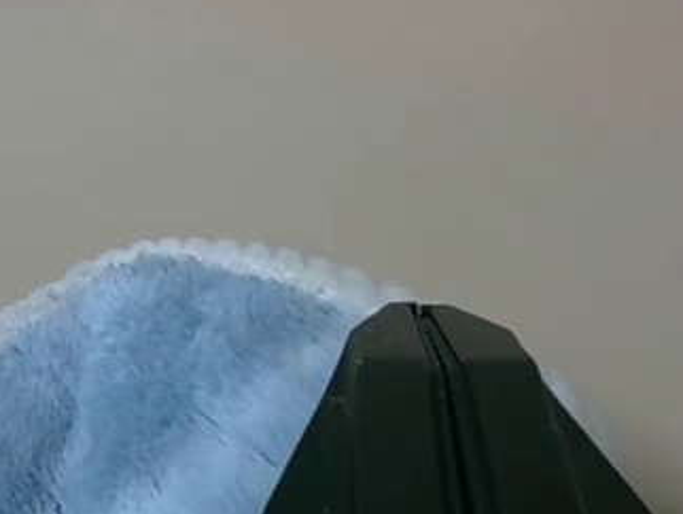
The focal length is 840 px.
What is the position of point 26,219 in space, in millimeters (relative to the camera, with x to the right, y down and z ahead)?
(-76, -9, 200)

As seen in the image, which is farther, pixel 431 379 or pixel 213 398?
pixel 213 398

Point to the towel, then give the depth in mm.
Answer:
[43,436], 109 mm

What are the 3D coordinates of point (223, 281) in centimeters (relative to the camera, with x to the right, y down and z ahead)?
(-1.5, 0.3, 11.0)

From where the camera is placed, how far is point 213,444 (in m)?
0.104

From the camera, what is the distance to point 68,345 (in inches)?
4.35

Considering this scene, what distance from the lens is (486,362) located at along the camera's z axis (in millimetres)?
76

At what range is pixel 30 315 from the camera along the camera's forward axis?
11.4cm

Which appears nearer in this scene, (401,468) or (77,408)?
(401,468)

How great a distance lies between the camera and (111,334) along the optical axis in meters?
0.109

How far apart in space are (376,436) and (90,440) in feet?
0.178

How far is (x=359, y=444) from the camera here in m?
0.067

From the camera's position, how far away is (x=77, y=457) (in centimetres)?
10.8

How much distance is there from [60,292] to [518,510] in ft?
0.250

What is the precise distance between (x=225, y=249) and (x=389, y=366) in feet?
0.152

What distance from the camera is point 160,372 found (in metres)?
0.108

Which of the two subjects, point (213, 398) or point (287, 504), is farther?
point (213, 398)
